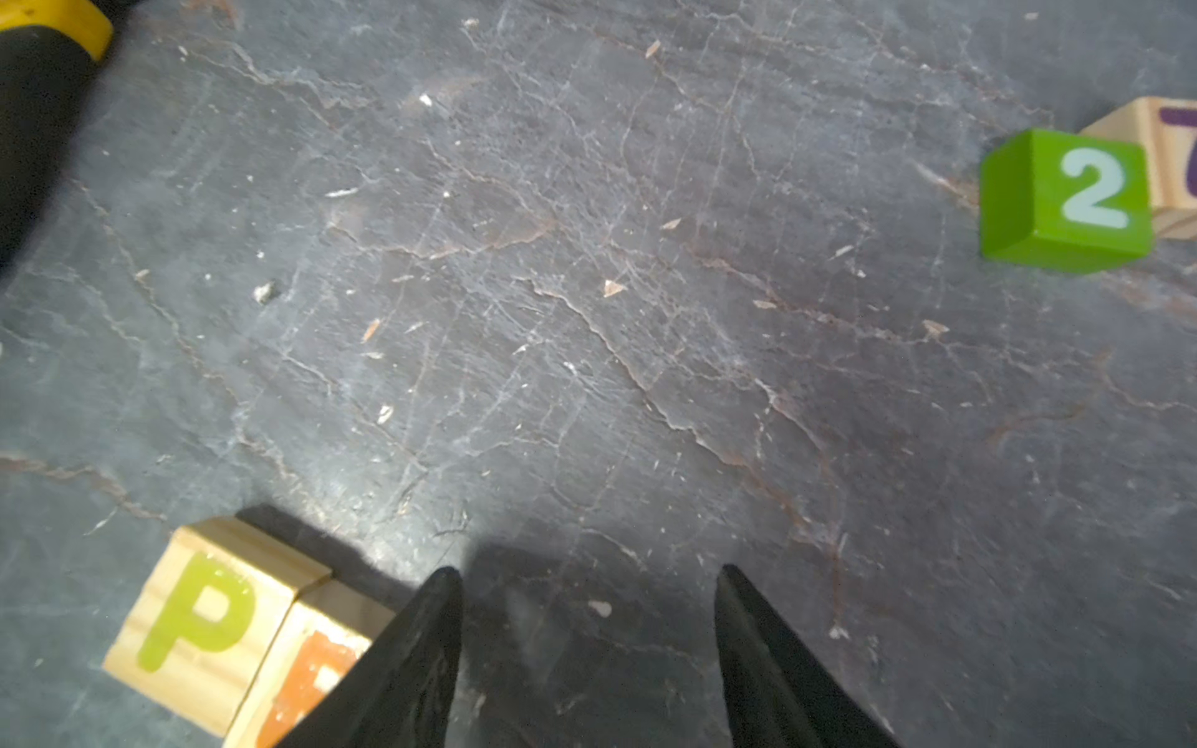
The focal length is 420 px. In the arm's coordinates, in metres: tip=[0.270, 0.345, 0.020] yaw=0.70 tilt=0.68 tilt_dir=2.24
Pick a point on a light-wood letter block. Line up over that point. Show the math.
Light-wood letter block: at (334, 621)
Spot straight below the gripper: (590, 590)
Error right in the picture: about -0.056 m
Error up in the picture: about -0.003 m
Picture right, in the arm's axes = (cos(yaw), sin(yaw)) = (cos(0.70), sin(0.70)) = (0.765, 0.644)
Picture up, in the arm's axes = (-sin(yaw), cos(yaw)) = (-0.644, 0.765)
Move = error right * picture right + error up * picture up = -0.056 * (0.765, 0.644) + (-0.003) * (-0.644, 0.765) = (-0.041, -0.038) m
New position = tip + move = (0.270, 0.345) + (-0.041, -0.038) = (0.229, 0.307) m
Distance to move = sqrt((-0.041)^2 + (-0.038)^2) = 0.056 m
Lined up before the move (within 0.02 m)? 0.056 >= 0.02, so no
